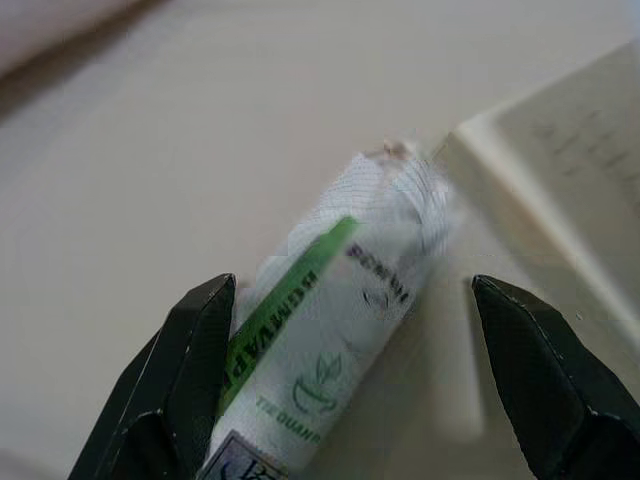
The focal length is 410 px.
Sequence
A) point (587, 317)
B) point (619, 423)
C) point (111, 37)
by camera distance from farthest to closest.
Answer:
point (111, 37) > point (587, 317) > point (619, 423)

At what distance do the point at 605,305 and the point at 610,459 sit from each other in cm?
5.9

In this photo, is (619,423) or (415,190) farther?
(415,190)

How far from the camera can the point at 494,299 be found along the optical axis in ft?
0.318

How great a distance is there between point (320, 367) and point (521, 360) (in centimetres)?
4.4

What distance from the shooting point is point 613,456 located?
6.3cm

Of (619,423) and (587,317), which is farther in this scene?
(587,317)

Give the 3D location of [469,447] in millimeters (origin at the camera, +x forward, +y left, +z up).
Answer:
(103, -38, -54)

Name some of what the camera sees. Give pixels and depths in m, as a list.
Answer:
- packet (331, 351): 0.099 m

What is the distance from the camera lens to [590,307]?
4.44 inches

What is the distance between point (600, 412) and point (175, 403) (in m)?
0.068

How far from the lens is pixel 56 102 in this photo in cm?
18.3

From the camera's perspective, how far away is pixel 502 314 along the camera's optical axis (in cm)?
9.2

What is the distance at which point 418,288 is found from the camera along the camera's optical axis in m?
0.112

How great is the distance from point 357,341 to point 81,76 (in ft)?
0.576

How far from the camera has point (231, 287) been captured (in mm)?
101

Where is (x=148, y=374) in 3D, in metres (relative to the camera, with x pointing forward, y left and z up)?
(0.070, 0.029, -0.024)

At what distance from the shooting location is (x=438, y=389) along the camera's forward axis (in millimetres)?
109
